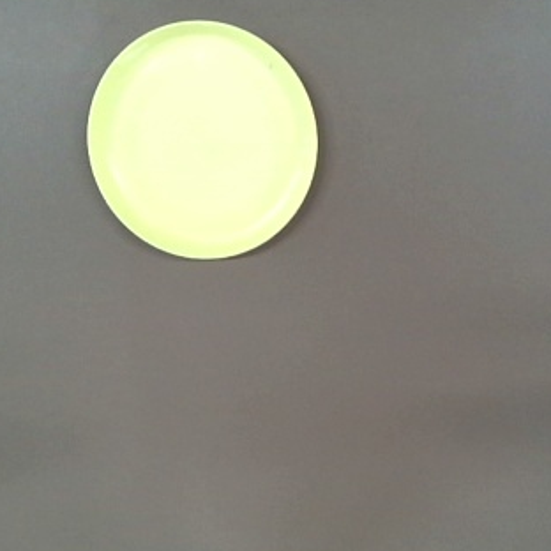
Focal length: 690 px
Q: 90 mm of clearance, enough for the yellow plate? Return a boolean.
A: False
